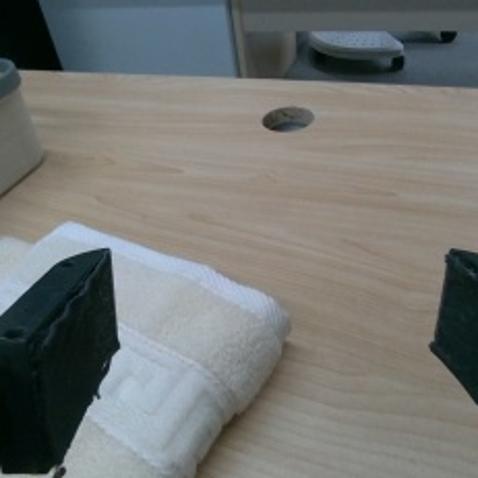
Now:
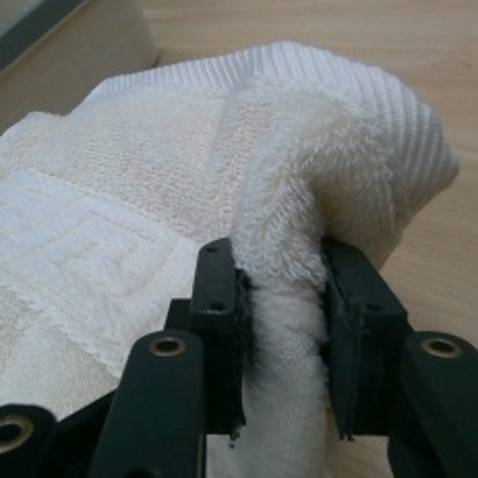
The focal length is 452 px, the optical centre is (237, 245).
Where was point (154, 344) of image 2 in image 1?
on the gripper
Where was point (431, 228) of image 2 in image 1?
hidden
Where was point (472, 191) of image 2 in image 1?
[267, 265]
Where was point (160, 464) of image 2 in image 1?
on the gripper
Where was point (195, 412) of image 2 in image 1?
on the gripper
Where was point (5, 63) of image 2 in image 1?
out of view
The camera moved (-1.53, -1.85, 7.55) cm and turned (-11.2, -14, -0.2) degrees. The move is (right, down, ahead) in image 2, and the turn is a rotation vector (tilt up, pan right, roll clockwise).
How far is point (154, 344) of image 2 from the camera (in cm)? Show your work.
Same point in image 1: it moves with the camera, so can't triangulate
Depth ≈ 6.8 cm
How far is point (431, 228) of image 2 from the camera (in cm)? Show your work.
Same point in image 1: hidden, so can't triangulate
Depth ≈ 19.4 cm
